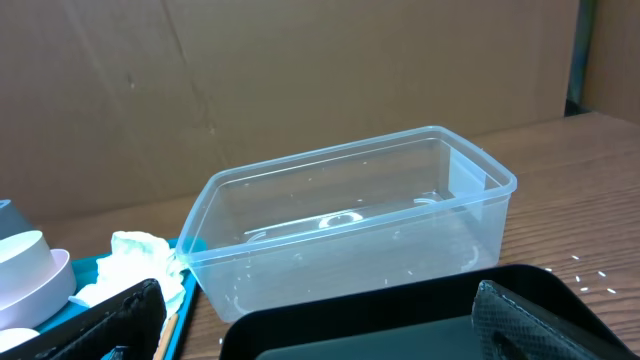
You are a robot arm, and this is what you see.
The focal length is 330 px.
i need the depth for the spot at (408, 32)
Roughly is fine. 538 millimeters
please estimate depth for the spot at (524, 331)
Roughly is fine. 72 millimeters
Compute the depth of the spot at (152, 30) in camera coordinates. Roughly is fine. 514 millimeters
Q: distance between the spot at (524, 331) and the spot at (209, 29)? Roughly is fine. 568 millimeters
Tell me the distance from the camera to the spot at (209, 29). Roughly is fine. 518 millimeters
